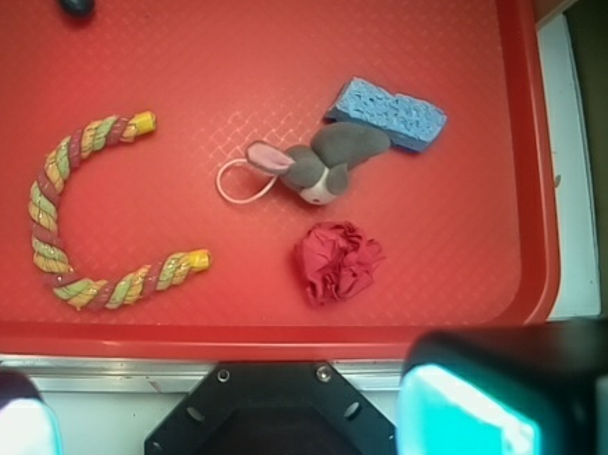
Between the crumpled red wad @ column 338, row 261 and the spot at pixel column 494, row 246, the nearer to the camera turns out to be the crumpled red wad @ column 338, row 261.
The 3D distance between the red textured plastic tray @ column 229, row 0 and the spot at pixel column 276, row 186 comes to 137 mm.
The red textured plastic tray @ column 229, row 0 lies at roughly 311 mm from the camera.
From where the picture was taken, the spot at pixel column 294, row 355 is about 282 mm away.
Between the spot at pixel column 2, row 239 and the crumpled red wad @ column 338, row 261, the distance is 215 mm.
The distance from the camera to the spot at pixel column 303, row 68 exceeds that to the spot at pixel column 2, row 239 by 46 mm.
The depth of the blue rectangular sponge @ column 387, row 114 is 299 mm.
